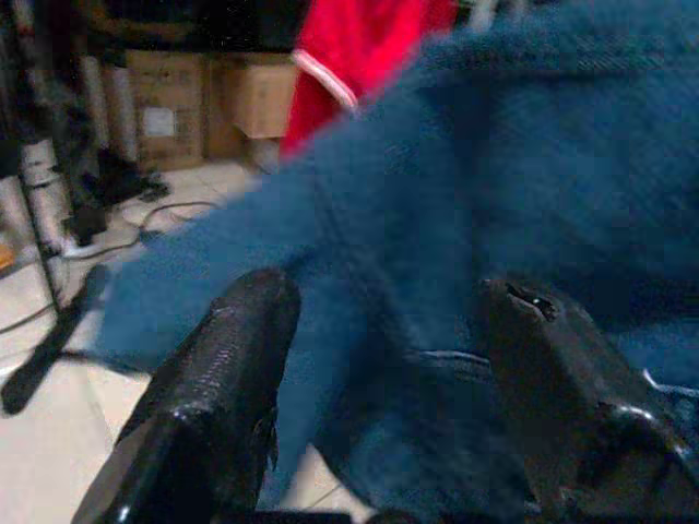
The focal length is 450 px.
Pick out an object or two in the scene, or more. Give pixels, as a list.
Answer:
- denim [524,163]

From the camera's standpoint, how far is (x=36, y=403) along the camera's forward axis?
2.627 feet

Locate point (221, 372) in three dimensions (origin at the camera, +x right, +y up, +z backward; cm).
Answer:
(-1.9, -1.5, -6.3)

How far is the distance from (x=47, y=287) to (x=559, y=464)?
3.253 ft

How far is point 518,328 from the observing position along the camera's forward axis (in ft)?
0.268

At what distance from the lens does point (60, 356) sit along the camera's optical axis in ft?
2.817

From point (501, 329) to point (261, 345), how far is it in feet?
0.159

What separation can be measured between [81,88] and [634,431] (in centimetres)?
115.4

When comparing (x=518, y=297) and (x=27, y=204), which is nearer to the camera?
(x=518, y=297)

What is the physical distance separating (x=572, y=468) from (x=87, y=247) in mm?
1110

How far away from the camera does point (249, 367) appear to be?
0.067 meters

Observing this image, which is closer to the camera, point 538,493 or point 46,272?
point 538,493

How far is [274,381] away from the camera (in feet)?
0.265

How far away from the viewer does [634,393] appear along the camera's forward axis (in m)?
0.061

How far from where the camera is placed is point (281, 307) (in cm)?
8.7

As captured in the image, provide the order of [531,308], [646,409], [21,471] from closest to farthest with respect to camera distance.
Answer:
[646,409]
[531,308]
[21,471]

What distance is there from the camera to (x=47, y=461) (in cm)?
73.1

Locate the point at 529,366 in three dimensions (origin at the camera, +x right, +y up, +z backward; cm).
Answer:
(3.1, -1.8, -7.7)
